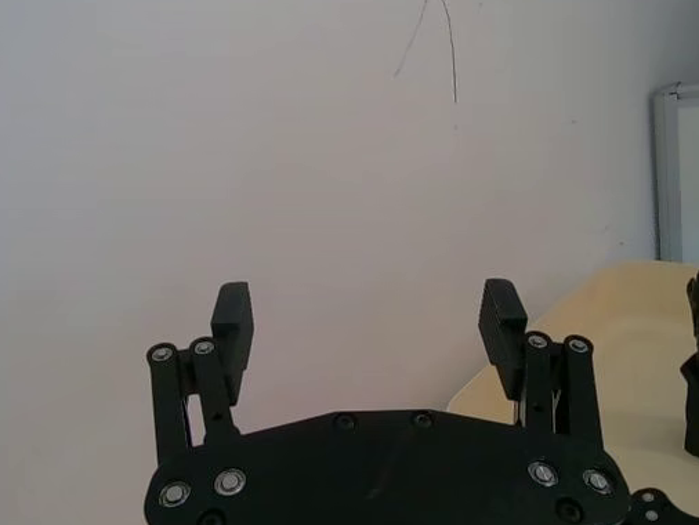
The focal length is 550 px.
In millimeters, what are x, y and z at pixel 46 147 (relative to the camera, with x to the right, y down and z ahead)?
(-162, -62, 291)

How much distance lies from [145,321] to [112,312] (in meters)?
0.021

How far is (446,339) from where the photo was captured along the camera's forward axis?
55.6cm

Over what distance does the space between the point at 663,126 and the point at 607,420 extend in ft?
1.595

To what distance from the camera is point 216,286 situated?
0.368 meters

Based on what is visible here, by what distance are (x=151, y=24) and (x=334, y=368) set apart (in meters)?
0.283

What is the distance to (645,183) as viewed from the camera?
814 millimetres

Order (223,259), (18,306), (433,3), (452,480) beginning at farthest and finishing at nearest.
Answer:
(433,3) > (223,259) > (18,306) > (452,480)

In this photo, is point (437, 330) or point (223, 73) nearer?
point (223, 73)

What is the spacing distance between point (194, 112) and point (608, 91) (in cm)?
58.5

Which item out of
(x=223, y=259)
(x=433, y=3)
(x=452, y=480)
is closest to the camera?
(x=452, y=480)

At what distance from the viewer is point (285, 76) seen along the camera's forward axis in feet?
1.258

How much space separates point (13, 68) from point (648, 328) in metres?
0.667

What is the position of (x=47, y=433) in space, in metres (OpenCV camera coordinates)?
(-0.167, 0.094, 0.304)

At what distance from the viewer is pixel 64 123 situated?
0.966ft

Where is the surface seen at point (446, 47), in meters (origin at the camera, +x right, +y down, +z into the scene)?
(0.090, -0.198, 0.495)

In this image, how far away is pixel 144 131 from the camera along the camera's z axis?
323 millimetres

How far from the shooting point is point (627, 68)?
0.724 metres

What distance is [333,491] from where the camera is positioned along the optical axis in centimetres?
11.0

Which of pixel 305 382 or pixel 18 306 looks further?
pixel 305 382

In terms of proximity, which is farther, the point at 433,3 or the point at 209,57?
the point at 433,3

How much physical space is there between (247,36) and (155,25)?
0.207ft

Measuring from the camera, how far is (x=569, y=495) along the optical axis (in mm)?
109
